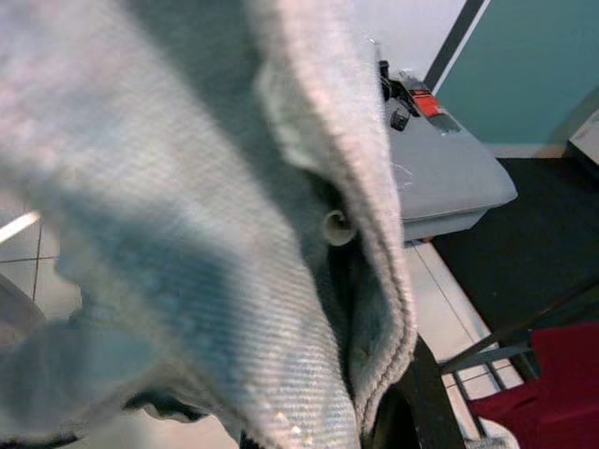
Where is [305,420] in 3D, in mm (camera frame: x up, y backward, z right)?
(-33, -61, 1)

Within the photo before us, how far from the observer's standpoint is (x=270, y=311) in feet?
0.211

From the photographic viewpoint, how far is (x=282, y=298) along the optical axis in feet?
0.217

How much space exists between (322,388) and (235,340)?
0.057 ft

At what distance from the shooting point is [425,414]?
71 mm

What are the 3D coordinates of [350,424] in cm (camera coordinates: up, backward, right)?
(-3.6, -6.6, 0.9)

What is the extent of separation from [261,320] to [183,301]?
0.043 feet

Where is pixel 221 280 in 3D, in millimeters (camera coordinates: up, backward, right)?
(-10, -63, -13)

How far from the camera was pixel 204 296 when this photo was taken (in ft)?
0.203

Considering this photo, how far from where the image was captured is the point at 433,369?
0.263ft

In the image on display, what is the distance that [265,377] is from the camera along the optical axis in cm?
6.1

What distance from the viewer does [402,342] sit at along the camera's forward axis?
2.58 inches

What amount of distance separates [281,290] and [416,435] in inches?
1.45

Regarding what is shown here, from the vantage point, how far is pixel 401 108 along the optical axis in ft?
3.587

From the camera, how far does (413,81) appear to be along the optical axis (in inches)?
45.84

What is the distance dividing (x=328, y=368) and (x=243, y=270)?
2.3 centimetres

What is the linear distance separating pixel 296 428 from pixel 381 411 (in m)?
0.019
